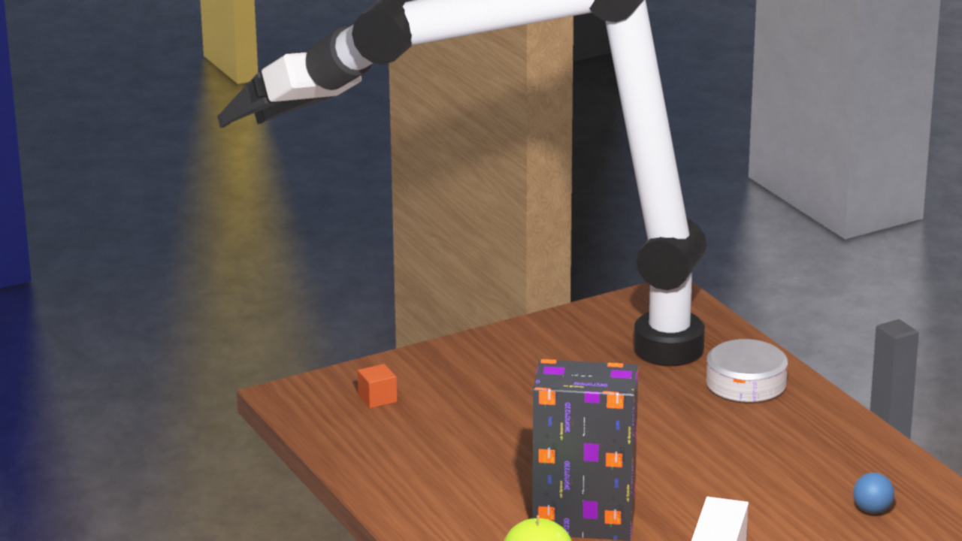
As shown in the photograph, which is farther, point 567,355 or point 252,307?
point 252,307

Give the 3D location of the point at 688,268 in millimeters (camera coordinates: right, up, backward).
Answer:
(218, 2, -2662)

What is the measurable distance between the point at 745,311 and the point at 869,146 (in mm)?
438

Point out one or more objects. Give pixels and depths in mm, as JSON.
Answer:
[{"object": "box", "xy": [585, 447], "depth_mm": 2374}, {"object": "block", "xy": [377, 385], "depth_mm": 2637}]

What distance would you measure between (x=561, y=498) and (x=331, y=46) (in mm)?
560

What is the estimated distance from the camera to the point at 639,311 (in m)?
2.836

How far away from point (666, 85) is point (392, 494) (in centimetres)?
308.5

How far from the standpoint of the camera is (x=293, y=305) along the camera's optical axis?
4566mm

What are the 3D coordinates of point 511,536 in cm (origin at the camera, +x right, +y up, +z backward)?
(2.8, -24.5, -232.6)

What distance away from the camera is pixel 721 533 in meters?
2.337

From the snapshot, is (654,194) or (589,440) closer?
(589,440)

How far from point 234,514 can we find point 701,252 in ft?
4.732

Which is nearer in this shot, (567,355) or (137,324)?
(567,355)

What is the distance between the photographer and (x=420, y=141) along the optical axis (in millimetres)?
3996

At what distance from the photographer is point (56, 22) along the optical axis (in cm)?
583.8

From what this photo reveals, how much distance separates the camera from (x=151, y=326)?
14.756 ft

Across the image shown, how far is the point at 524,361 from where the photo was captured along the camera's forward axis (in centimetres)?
273.3

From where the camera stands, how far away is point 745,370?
103.94 inches
